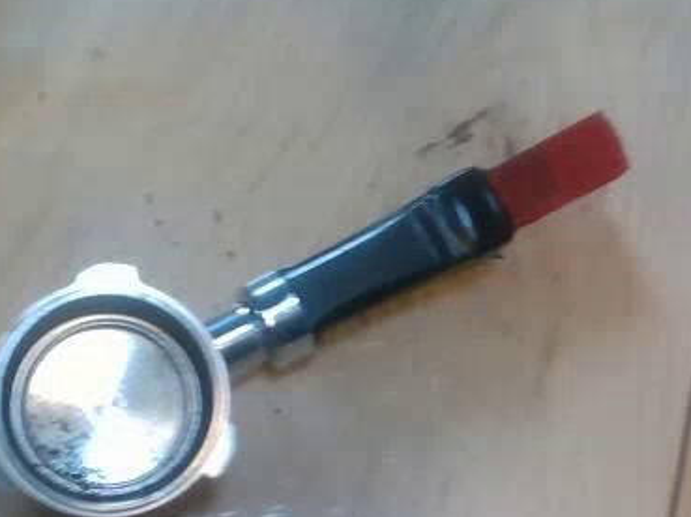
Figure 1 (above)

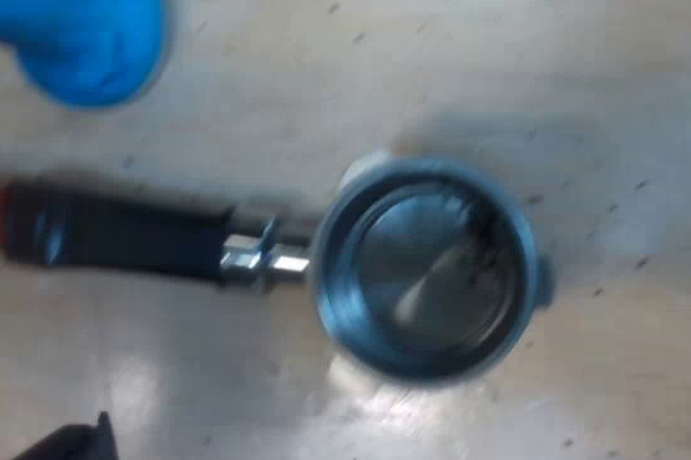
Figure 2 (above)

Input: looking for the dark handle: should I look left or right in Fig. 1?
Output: right
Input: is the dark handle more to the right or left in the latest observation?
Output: left
